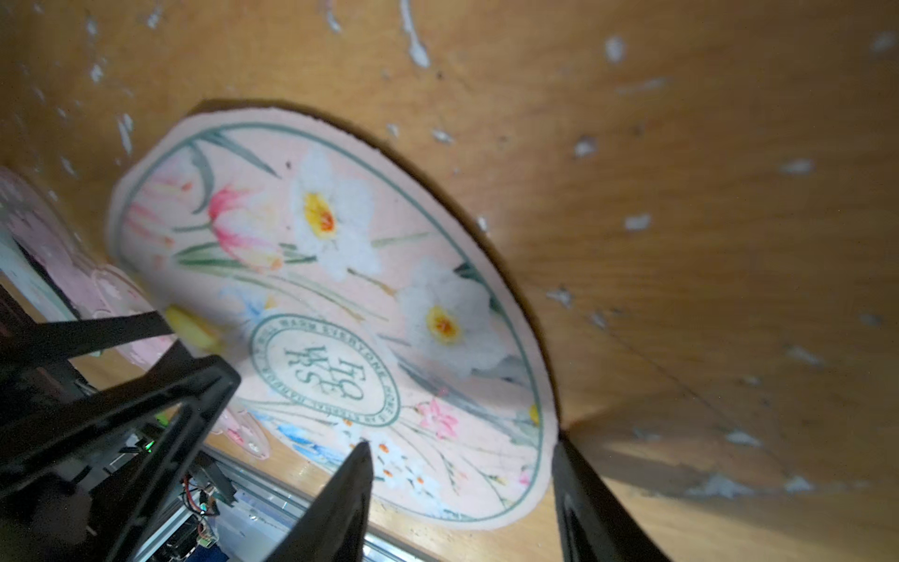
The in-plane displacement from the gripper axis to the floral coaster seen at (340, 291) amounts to 1.5 in to the left and 1.5 in up.
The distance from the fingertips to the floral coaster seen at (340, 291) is 2.4 in.
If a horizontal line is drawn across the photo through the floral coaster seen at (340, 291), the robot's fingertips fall below it.
